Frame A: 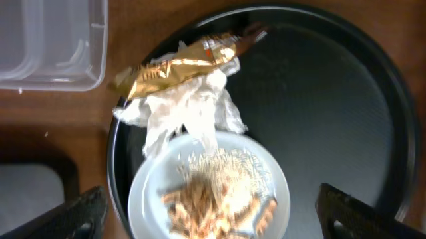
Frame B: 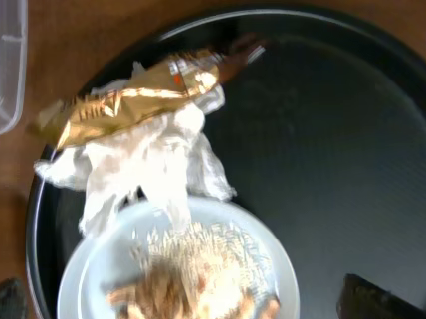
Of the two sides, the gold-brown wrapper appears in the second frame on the left.
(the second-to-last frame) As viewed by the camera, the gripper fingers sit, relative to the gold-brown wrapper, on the right.
